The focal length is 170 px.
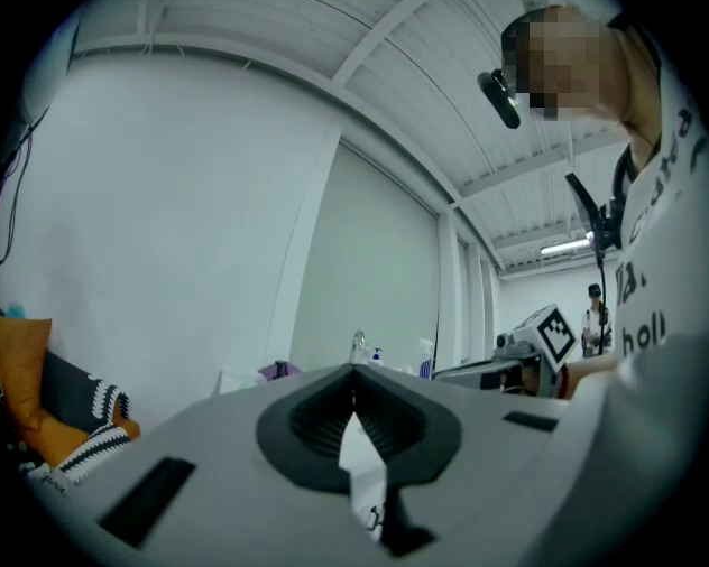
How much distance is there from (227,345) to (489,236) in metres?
3.808

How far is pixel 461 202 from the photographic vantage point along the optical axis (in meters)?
1.817

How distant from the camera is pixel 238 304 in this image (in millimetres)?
543

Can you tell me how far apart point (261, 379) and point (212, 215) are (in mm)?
644

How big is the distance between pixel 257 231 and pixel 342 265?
54.5cm

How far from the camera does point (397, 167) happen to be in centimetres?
142.4

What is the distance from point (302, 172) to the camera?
2.545ft

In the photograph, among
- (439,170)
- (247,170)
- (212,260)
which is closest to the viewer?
(212,260)

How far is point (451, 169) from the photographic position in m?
1.588

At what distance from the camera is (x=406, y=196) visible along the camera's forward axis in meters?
1.652

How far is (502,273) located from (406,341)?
145.81 inches

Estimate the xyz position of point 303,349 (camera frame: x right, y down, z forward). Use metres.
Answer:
(-0.263, 0.340, 0.824)

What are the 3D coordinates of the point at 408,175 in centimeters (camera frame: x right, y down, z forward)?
(54.7, -109.0, 149.1)

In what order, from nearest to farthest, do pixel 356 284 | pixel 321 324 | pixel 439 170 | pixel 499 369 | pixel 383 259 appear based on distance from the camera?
1. pixel 499 369
2. pixel 321 324
3. pixel 356 284
4. pixel 383 259
5. pixel 439 170

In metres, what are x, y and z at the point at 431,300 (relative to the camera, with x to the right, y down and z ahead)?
(0.776, 0.177, 1.623)

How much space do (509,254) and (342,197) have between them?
385.1cm

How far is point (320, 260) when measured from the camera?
95.9 cm

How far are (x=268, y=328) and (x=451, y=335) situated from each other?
164.7 cm

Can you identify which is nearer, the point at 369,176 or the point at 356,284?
the point at 356,284

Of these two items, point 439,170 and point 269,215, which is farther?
point 439,170

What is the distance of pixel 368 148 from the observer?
1.264m

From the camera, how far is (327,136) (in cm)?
92.0

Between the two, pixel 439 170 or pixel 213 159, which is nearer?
pixel 213 159
